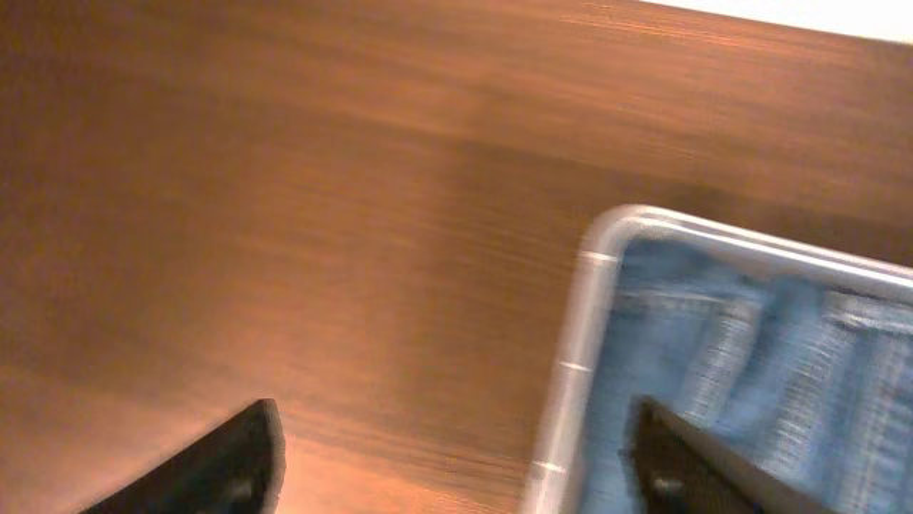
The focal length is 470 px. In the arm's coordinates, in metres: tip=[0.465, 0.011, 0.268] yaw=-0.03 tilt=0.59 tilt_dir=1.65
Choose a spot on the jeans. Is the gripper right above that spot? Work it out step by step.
Jeans: at (772, 357)
Where the gripper would land: (482, 346)
Offset right in the image ≈ 0.147 m
Offset up in the image ≈ 0.003 m
Image right, in the arm's axes = (cos(yaw), sin(yaw)) = (cos(-0.03), sin(-0.03)) = (1.000, -0.030)
Image up, in the arm's axes = (-sin(yaw), cos(yaw)) = (0.030, 1.000)
Move = offset right · image right + offset up · image up = 0.147 · (1.000, -0.030) + 0.003 · (0.030, 1.000) = (0.147, -0.001) m
New position = tip + move = (0.465, 0.011) + (0.147, -0.001) = (0.612, 0.010) m
Distance to move = √(0.147² + (-0.001)²) = 0.147 m
Lined up (within 0.02 m)? 0.147 ≥ 0.02, so no
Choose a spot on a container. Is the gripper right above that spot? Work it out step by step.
Container: at (756, 252)
Where the gripper would land: (482, 346)
Offset right in the image ≈ 0.139 m
Offset up in the image ≈ 0.056 m
Image right, in the arm's axes = (cos(yaw), sin(yaw)) = (cos(-0.03), sin(-0.03)) = (1.000, -0.030)
Image up, in the arm's axes = (-sin(yaw), cos(yaw)) = (0.030, 1.000)
Move = offset right · image right + offset up · image up = 0.139 · (1.000, -0.030) + 0.056 · (0.030, 1.000) = (0.141, 0.052) m
New position = tip + move = (0.465, 0.011) + (0.141, 0.052) = (0.606, 0.063) m
Distance to move = √(0.141² + 0.052²) = 0.150 m
Lined up (within 0.02 m)? 0.150 ≥ 0.02, so no
